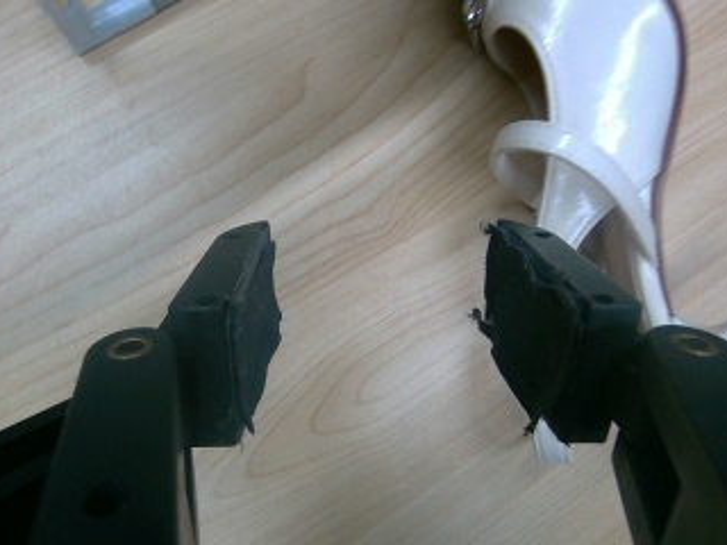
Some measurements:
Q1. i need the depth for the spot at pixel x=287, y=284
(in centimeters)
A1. 19.9cm

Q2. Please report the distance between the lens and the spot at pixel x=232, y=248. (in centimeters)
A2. 10.0cm

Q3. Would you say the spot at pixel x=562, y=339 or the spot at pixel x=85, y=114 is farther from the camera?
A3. the spot at pixel x=85, y=114

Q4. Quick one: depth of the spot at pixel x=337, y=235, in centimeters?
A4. 20.3cm

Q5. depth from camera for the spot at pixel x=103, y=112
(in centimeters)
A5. 19.3cm

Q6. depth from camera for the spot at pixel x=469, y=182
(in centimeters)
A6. 21.2cm

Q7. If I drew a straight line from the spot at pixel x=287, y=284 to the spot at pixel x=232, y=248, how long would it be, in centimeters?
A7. 10.0cm

